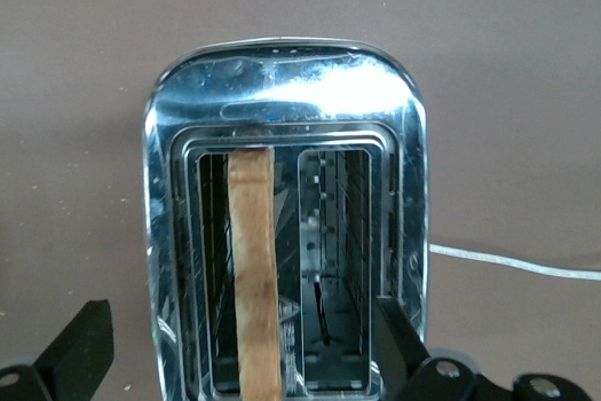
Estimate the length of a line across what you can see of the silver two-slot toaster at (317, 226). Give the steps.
True span: about 14.8 cm
Opposite edges: (146, 229), (427, 225)
Span in the image = sqrt((427 - 146)^2 + (229 - 225)^2) = 281 px
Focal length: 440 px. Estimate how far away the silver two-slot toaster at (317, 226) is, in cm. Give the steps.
Distance = focal length * true span / span in the image = 440 * 14.8 / 281 = 23.2 cm
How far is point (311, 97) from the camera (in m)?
0.221
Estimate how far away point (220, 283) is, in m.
0.264
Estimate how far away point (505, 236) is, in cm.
41.4
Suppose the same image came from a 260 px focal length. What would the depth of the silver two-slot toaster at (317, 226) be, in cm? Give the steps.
Distance = focal length * true span / span in the image = 260 * 14.8 / 281 = 13.7 cm
